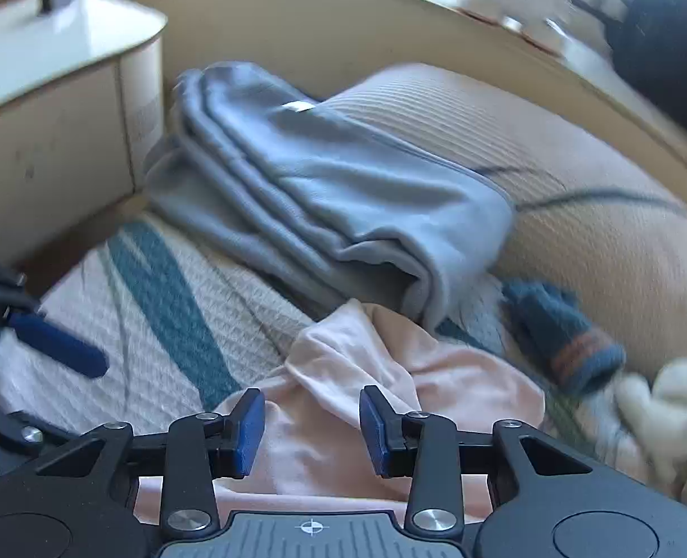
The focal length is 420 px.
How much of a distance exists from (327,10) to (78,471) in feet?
2.760

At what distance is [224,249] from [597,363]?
284 millimetres

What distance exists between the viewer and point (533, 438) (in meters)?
0.080

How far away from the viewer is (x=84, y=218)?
1.804 ft

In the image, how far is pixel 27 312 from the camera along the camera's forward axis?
0.163m

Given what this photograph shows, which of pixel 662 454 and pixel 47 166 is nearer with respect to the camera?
pixel 662 454

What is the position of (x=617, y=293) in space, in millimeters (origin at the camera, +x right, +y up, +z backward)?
(261, -11, -339)

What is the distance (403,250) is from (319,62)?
682 mm

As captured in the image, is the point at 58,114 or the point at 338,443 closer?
the point at 338,443

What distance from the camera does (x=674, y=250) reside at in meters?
0.349

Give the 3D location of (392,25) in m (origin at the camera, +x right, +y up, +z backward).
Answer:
(0.093, 0.451, -0.649)

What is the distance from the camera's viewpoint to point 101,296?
0.866 ft

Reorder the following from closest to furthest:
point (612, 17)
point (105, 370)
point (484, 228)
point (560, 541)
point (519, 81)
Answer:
point (560, 541) → point (105, 370) → point (484, 228) → point (519, 81) → point (612, 17)

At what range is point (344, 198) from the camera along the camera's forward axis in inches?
12.52

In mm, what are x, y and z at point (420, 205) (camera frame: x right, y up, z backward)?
(58, 55, -313)

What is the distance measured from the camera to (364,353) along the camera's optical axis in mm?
232

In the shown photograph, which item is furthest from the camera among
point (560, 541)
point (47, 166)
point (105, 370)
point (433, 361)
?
point (47, 166)

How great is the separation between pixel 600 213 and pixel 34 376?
19.68 inches

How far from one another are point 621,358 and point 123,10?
2.646 ft

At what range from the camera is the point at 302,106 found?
0.378 meters

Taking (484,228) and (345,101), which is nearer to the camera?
(484,228)

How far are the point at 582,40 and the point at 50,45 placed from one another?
114.5 cm

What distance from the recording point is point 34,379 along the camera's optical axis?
214 mm
